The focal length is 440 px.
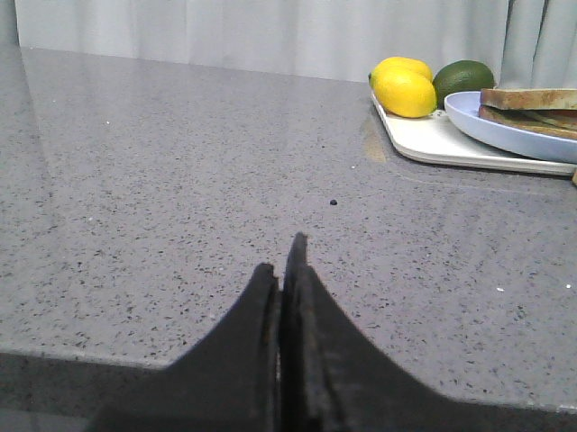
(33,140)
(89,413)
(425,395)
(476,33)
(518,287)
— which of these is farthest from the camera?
(476,33)

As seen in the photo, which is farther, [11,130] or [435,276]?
[11,130]

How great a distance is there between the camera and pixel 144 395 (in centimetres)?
6.0

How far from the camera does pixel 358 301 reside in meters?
0.24

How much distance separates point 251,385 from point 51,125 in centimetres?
44.8

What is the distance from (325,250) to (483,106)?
14.15 inches

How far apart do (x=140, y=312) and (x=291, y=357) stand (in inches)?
5.53

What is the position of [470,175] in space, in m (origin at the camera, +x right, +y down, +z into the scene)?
(0.168, -0.020, 0.413)

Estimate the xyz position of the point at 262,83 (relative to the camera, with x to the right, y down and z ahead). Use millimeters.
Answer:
(-41, -176, 691)

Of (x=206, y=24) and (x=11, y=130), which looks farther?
(x=206, y=24)

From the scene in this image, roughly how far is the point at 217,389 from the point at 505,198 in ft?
1.19

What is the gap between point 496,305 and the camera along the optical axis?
0.24 meters

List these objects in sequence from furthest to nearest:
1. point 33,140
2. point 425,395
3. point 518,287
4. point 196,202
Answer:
1. point 33,140
2. point 196,202
3. point 518,287
4. point 425,395

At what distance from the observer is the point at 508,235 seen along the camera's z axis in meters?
0.31

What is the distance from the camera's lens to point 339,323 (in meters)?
0.09

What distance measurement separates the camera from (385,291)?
0.25 m

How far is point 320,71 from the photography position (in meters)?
0.76

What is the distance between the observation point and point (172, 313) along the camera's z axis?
21.6cm

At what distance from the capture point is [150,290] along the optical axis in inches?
9.08

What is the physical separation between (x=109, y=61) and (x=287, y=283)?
0.71 meters

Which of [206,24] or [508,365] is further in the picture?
[206,24]

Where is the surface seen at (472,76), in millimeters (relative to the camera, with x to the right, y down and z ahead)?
(241, -158, 585)

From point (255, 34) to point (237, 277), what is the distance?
584 mm
